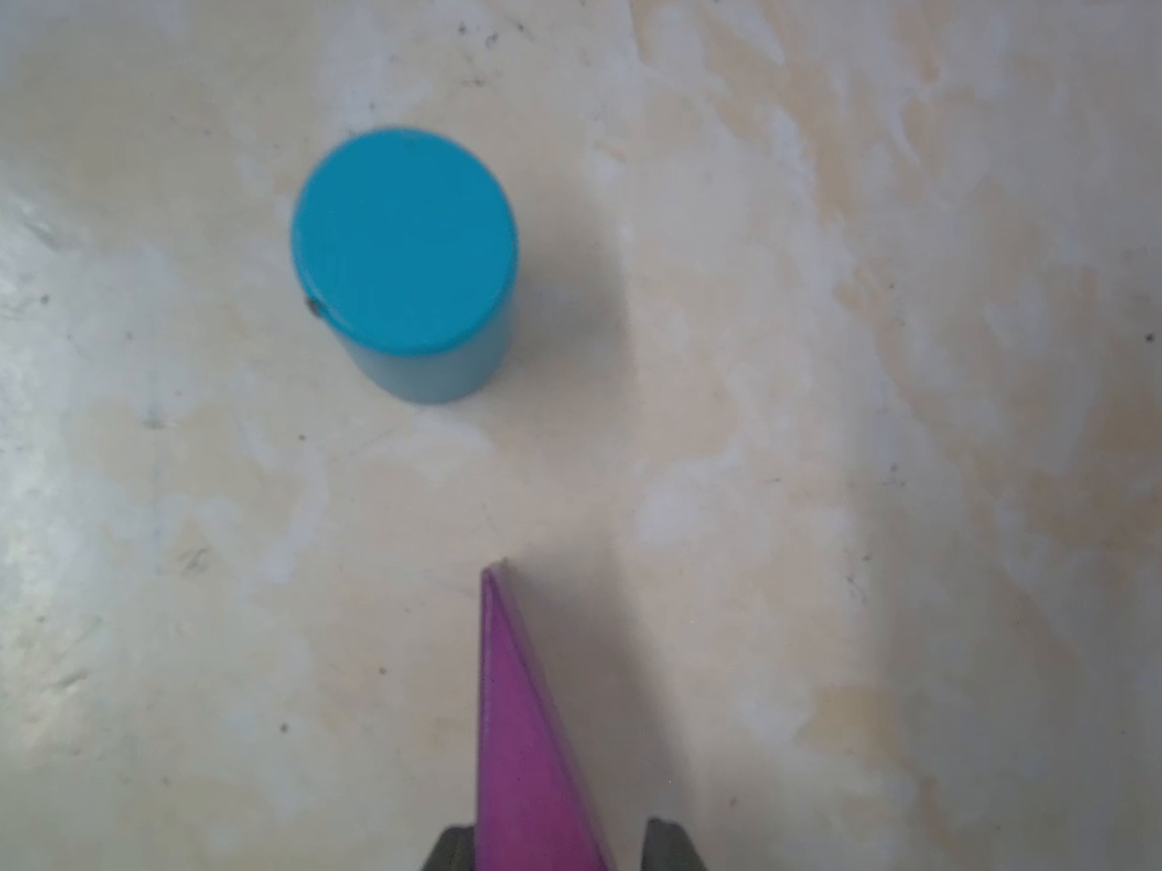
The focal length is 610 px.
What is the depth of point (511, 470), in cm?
11.5
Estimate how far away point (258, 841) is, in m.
0.105
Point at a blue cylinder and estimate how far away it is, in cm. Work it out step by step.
Position in the image: (405, 235)
Endpoints: (293, 253), (514, 275)
Span in pixels = sqrt((514 - 293)**2 + (275 - 253)**2) = 222 px
Physical span ~ 2.9 cm
Distance = focal length * physical span / span in pixels = 610 * 2.9 / 222 = 8.0 cm
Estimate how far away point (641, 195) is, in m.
0.122
